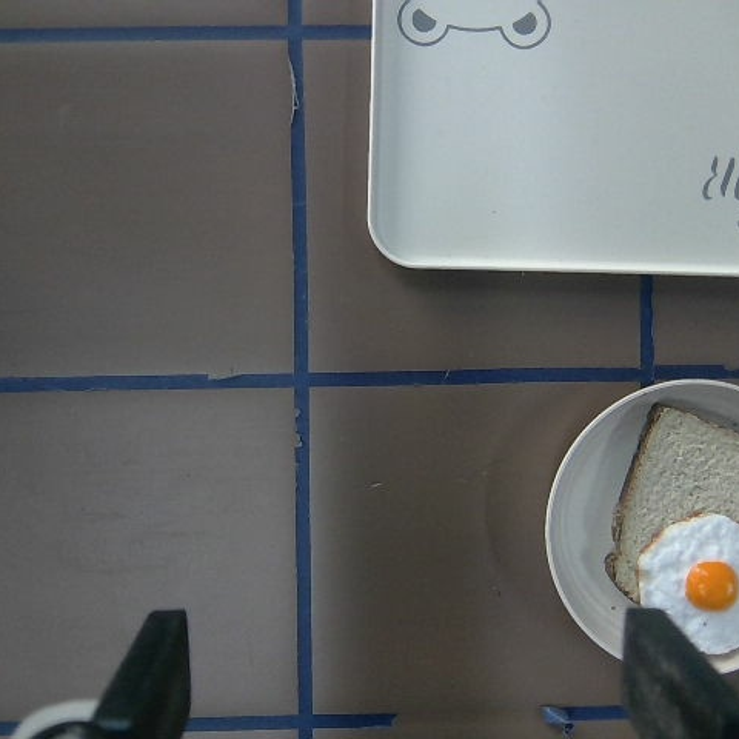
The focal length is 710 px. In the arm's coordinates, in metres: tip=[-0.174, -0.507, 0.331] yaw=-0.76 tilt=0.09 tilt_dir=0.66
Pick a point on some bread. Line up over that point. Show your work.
Bread: pixel (695, 468)
Spot straight below the gripper: (356, 449)
Error right in the picture ≈ 0.227 m
Error up in the picture ≈ -0.014 m
Picture right, in the arm's axes = (cos(yaw), sin(yaw)) = (cos(-0.76), sin(-0.76)) = (0.725, -0.689)
Picture up, in the arm's axes = (-sin(yaw), cos(yaw)) = (0.689, 0.725)
Move = error right × picture right + error up × picture up = 0.227 × (0.725, -0.689) + (-0.014) × (0.689, 0.725) = (0.155, -0.167) m
Goal = tip + move = (-0.174, -0.507) + (0.155, -0.167) = (-0.019, -0.674) m
Distance to move = √(0.155² + (-0.167)²) = 0.228 m
Already lined up (within 0.02 m)? 0.228 ≥ 0.02, so no
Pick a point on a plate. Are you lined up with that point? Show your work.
Plate: pixel (595, 465)
Spot straight below the gripper: (356, 449)
Error right in the picture ≈ 0.164 m
Error up in the picture ≈ -0.013 m
Picture right, in the arm's axes = (cos(yaw), sin(yaw)) = (cos(-0.76), sin(-0.76)) = (0.725, -0.689)
Picture up, in the arm's axes = (-sin(yaw), cos(yaw)) = (0.689, 0.725)
Move = error right × picture right + error up × picture up = 0.164 × (0.725, -0.689) + (-0.013) × (0.689, 0.725) = (0.110, -0.122) m
Goal = tip + move = (-0.174, -0.507) + (0.110, -0.122) = (-0.064, -0.629) m
Distance to move = √(0.110² + (-0.122)²) = 0.164 m
Lined up (within 0.02 m)? 0.164 ≥ 0.02, so no
